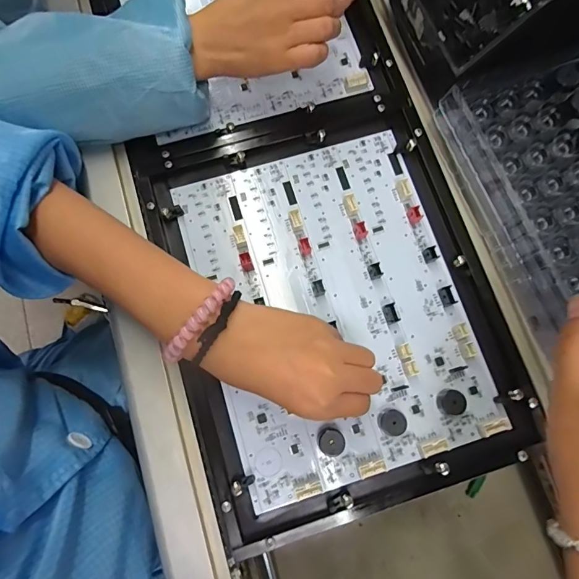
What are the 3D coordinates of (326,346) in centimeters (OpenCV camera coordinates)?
(2.5, 3.8, 26.5)

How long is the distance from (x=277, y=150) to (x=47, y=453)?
0.315m

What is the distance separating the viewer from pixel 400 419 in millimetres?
326

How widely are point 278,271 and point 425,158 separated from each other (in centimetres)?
17.9

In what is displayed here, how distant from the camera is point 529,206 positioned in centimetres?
33.2

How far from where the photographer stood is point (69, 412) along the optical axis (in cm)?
36.0

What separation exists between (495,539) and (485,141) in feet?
1.310

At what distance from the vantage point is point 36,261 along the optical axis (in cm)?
28.6

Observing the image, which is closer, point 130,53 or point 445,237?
point 130,53

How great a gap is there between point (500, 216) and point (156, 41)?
1.025ft

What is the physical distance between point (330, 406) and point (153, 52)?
290 millimetres

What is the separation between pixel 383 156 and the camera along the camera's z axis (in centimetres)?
39.1

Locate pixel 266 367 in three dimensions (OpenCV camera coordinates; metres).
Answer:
(-0.015, 0.049, 0.254)

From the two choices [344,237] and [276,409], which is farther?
[344,237]

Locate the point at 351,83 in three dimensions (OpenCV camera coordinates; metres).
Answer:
(0.062, -0.204, 0.400)

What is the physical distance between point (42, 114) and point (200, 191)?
13.7 cm

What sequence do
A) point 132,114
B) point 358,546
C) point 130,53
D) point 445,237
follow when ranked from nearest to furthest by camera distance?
point 130,53 < point 132,114 < point 445,237 < point 358,546

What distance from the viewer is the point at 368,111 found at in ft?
1.299

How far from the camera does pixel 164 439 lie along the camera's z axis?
1.089 ft

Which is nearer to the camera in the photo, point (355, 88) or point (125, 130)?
point (125, 130)

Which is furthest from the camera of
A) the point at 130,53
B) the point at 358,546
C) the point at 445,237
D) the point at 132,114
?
the point at 358,546

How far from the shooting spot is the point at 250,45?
32.5cm

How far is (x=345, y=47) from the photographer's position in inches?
16.35
